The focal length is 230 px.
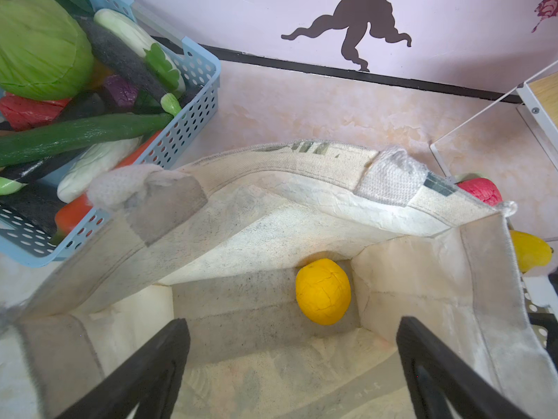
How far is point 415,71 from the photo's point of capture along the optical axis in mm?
481

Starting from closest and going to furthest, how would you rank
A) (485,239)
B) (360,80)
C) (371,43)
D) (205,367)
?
(485,239), (205,367), (371,43), (360,80)

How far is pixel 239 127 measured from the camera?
0.387 metres

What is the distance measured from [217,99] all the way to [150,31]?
11.8 centimetres

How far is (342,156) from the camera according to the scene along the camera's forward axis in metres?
0.150

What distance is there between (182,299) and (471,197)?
32.6cm

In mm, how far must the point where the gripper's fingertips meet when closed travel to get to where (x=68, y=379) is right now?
86

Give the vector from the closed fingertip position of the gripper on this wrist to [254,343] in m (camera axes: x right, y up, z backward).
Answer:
(-0.036, -0.118, -0.223)

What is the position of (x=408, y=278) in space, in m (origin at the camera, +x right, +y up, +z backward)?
(0.130, -0.064, -0.229)

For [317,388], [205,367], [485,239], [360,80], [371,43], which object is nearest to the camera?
[485,239]

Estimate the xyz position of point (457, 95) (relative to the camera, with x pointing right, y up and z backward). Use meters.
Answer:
(0.393, 0.234, -0.481)

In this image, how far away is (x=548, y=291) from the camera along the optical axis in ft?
0.649

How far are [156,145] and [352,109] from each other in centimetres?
33.8

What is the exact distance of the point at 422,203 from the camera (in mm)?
155

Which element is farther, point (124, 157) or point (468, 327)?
point (124, 157)

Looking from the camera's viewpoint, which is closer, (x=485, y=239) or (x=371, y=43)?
(x=485, y=239)

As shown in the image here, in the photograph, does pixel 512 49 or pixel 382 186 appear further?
pixel 512 49

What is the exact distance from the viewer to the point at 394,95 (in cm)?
45.2

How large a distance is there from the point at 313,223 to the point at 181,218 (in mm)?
163

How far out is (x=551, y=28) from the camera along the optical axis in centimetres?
40.3

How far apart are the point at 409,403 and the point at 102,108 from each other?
416 mm

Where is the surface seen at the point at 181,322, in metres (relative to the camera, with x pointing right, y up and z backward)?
(-0.038, -0.042, -0.097)

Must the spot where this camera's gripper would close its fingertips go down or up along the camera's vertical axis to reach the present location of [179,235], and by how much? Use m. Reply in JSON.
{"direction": "up", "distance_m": 0.033}

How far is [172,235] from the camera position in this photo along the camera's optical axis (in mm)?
141

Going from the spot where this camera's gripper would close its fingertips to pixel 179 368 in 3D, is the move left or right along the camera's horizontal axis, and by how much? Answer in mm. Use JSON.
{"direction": "left", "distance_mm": 42}

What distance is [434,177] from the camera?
0.139 meters

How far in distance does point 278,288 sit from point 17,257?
271 millimetres
